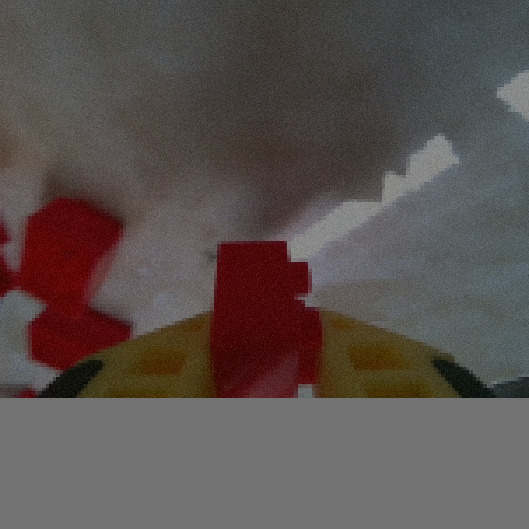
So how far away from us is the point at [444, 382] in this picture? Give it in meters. I'd say 0.056 m.
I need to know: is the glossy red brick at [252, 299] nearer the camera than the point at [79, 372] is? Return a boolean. false
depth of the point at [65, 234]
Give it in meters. The point at [65, 234] sits about 0.130 m away.
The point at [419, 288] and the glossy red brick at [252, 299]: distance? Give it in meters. ~0.082 m
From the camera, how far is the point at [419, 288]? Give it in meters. Somewhere near 0.129 m.
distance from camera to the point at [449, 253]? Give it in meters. 0.119 m from the camera.
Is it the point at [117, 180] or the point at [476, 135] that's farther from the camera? The point at [117, 180] is further.
